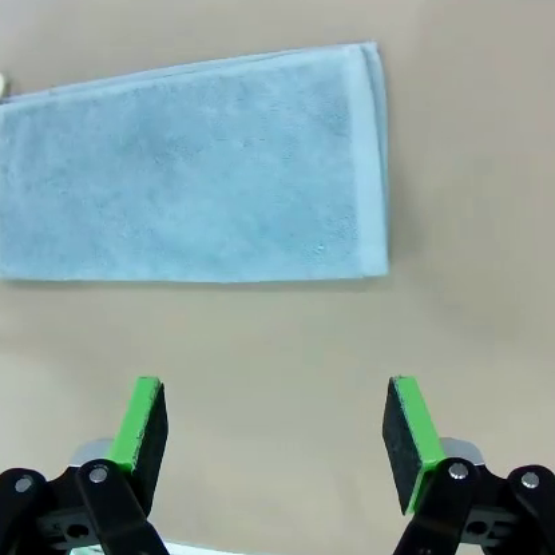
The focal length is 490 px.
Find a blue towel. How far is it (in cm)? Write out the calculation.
Location: (230, 170)
Edge pixels: (180, 66), (187, 281)
Size in pixels = sqrt((187 - 180)**2 + (281 - 66)**2) = 215 px
Actual size ~ 17.0 cm
Distance from the camera = focal length * actual size / size in pixels = 490 * 17.0 / 215 = 38.7 cm
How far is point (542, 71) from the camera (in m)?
0.292
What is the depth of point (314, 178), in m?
0.343
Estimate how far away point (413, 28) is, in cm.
30.9
